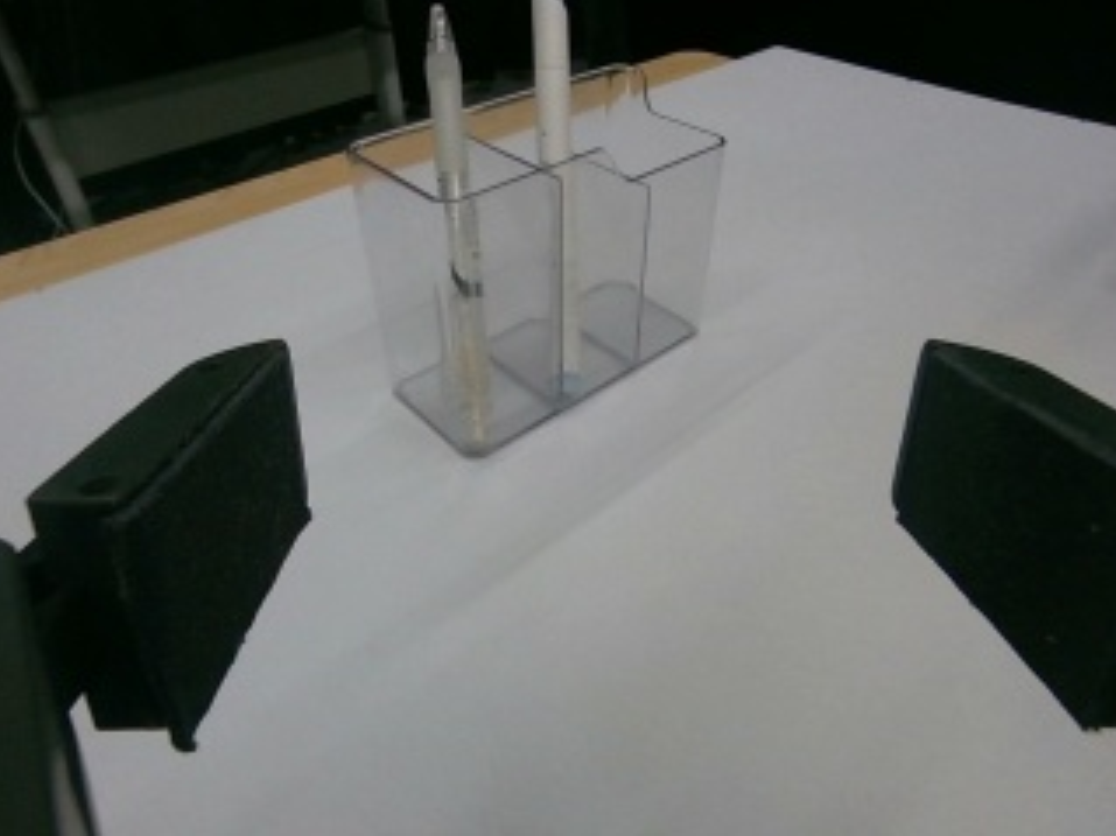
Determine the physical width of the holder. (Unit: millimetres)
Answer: 132mm.
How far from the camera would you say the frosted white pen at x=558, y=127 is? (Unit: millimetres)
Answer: 280mm.
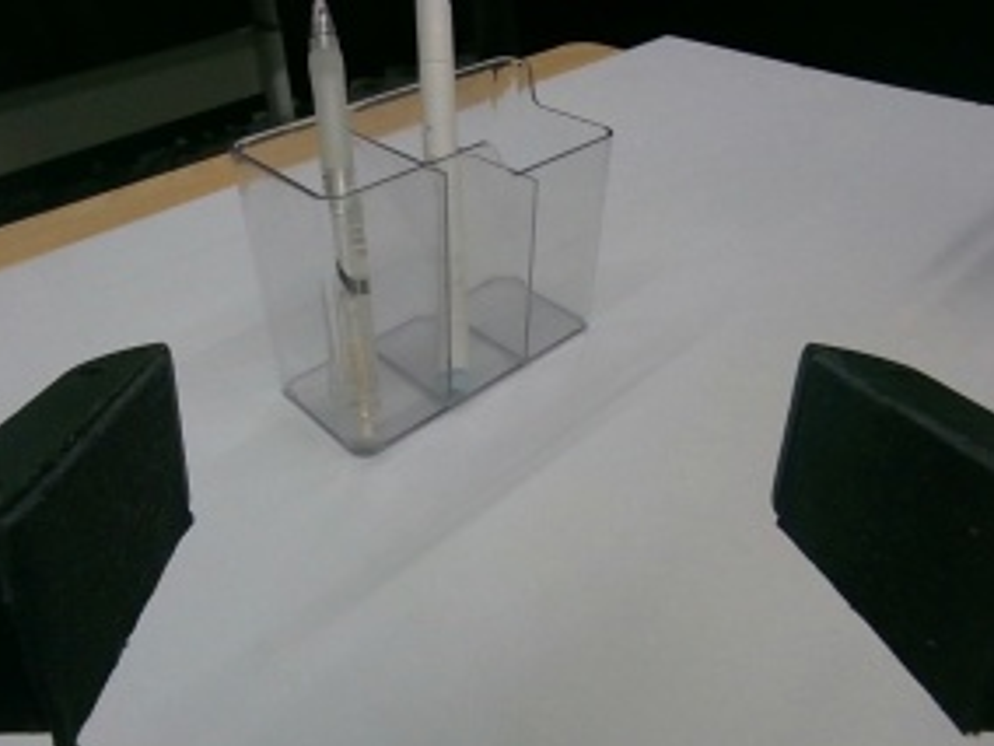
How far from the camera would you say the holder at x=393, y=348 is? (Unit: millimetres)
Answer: 259mm.
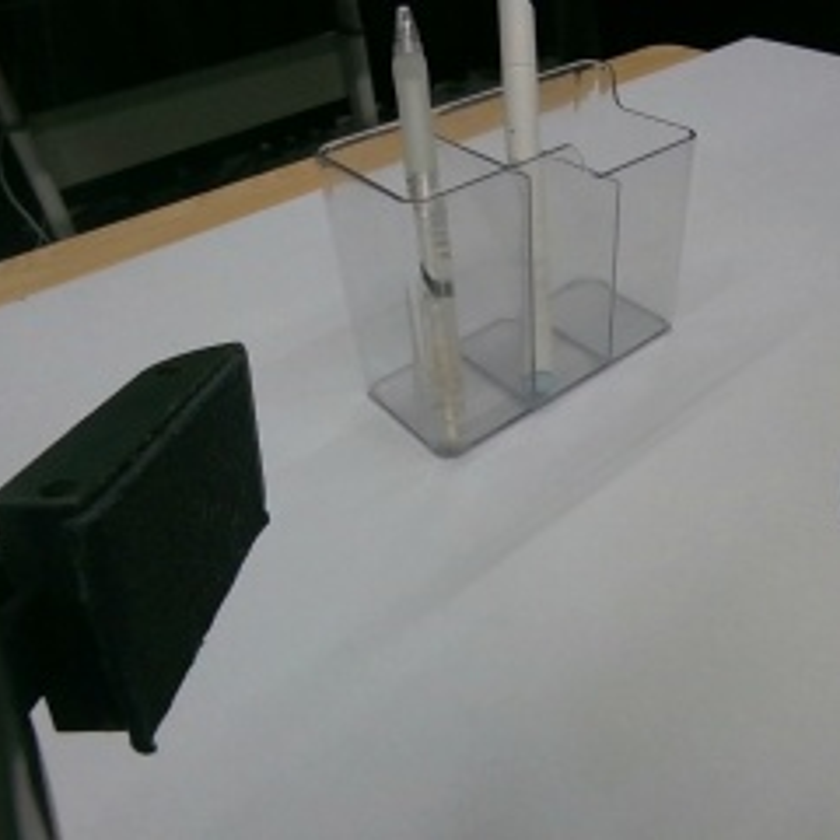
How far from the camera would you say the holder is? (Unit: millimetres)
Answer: 262mm.
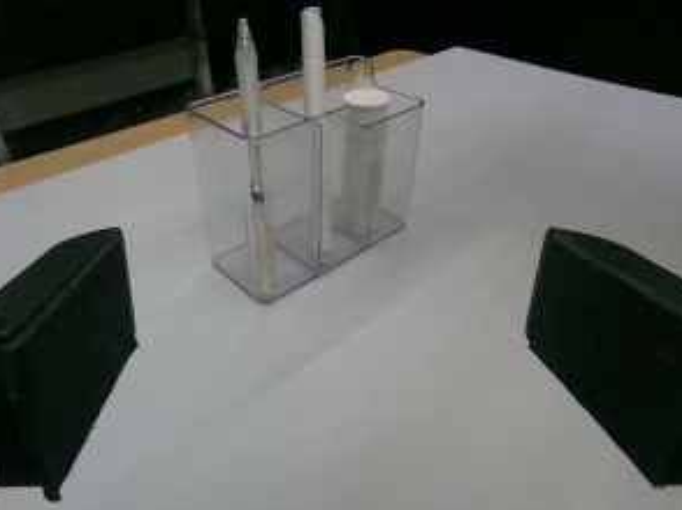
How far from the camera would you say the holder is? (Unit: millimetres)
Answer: 271mm.
